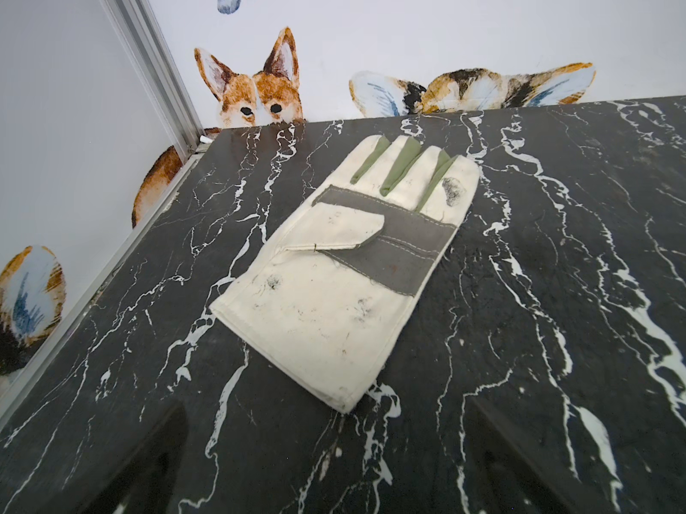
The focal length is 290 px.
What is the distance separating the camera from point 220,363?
7.30 inches

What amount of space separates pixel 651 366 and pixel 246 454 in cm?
22.1

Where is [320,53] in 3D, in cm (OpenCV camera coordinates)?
(-3.0, -24.5, 36.3)

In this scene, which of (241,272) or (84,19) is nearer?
(241,272)

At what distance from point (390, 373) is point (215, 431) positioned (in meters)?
0.10

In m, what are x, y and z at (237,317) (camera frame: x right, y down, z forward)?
(-0.075, 0.040, 0.199)

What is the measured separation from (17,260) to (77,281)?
2.20 inches

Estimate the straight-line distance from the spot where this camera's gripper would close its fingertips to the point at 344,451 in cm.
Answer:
7.1

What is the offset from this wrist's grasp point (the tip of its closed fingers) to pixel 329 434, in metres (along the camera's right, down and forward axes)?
(-0.002, 0.041, 0.059)

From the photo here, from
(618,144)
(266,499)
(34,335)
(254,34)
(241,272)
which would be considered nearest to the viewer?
(266,499)

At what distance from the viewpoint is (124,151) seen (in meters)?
0.34

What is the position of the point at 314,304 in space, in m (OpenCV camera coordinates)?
(-0.021, 0.031, 0.203)

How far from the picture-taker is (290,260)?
0.23m

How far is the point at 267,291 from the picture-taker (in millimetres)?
212

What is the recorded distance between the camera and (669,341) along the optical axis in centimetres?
17.2

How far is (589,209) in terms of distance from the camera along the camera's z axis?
0.787 ft

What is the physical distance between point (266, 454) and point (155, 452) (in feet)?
0.30

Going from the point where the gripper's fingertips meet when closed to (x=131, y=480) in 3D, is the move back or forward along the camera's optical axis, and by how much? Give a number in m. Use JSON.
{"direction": "back", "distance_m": 0.030}

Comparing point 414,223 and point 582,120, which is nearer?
point 414,223

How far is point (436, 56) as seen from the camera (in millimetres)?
356

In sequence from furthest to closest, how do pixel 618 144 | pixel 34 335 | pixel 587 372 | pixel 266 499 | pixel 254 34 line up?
pixel 254 34 > pixel 618 144 > pixel 34 335 > pixel 587 372 > pixel 266 499

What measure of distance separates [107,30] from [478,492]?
1.693ft

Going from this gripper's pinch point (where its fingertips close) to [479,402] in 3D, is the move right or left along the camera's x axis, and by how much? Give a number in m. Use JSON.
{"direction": "right", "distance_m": 0.046}

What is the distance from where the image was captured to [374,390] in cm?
16.8

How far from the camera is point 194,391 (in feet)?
0.58

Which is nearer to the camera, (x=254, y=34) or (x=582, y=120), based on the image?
(x=582, y=120)

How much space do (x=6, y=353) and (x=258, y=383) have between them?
245 mm
